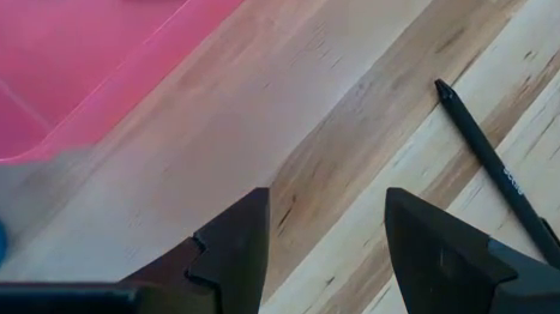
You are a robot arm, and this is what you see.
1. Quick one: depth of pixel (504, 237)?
Roughly 22.2 cm
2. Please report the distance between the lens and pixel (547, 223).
Roughly 22.4 cm
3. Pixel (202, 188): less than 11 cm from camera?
No
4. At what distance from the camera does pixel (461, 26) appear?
Roughly 22.4 cm
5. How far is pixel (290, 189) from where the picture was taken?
Roughly 21.1 cm
